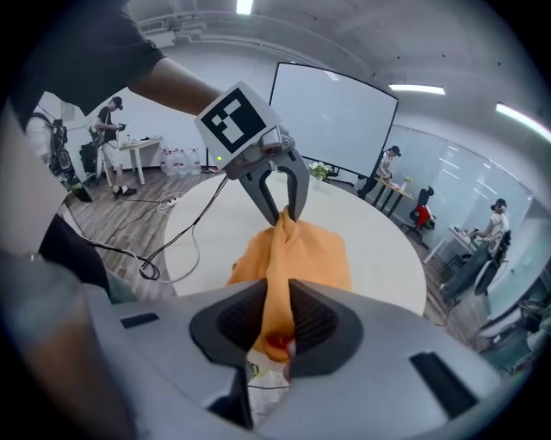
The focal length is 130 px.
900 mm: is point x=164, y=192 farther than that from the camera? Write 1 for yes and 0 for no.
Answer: 1
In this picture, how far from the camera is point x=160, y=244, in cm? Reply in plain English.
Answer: The depth of point x=160, y=244 is 105.6 cm.
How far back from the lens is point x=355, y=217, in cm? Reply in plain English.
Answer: Looking through the camera, point x=355, y=217 is about 53.7 cm away.
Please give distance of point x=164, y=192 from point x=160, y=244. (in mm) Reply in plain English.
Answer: Taking depth into account, point x=164, y=192 and point x=160, y=244 are 1185 mm apart.
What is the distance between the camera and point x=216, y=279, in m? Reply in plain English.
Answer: The z-distance from the camera to point x=216, y=279 is 0.210 m.
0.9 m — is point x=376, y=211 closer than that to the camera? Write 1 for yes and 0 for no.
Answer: 1
